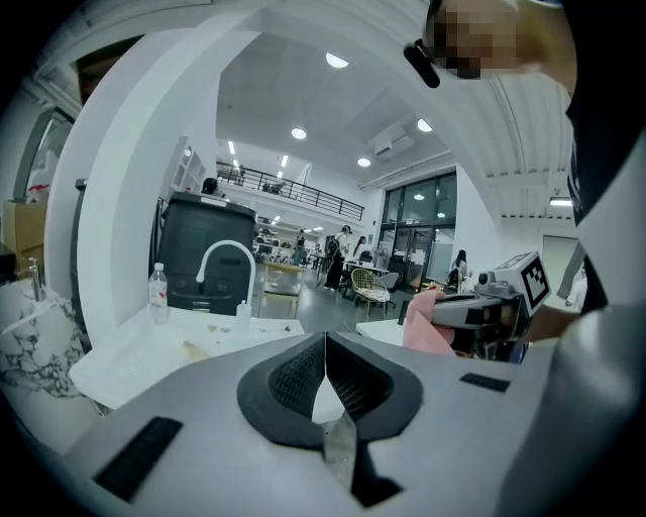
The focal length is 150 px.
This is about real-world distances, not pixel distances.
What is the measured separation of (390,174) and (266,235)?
21.426 feet

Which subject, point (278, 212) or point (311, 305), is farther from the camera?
point (278, 212)

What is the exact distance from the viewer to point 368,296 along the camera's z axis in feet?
5.797

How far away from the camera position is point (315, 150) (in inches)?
232.51

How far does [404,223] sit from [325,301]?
19.350 ft

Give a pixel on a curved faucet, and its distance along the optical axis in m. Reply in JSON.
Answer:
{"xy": [243, 312], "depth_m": 0.526}

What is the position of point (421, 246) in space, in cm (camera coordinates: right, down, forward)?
(405.0, -44.8, 574.6)

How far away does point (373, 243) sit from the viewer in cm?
803.9

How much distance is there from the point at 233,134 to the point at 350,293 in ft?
22.009

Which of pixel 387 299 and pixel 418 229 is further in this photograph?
pixel 418 229

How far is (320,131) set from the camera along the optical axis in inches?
196.44

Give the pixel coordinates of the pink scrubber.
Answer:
[424,328]

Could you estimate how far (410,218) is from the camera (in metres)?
6.542

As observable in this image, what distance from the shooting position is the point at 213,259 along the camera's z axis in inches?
28.92

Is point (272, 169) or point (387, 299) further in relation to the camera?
point (272, 169)

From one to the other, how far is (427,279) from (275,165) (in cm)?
784.7

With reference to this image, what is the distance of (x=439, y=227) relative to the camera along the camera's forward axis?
16.855 feet

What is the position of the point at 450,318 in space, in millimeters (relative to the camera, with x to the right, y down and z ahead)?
(156, 76, 149)

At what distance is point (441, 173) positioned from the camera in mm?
4893
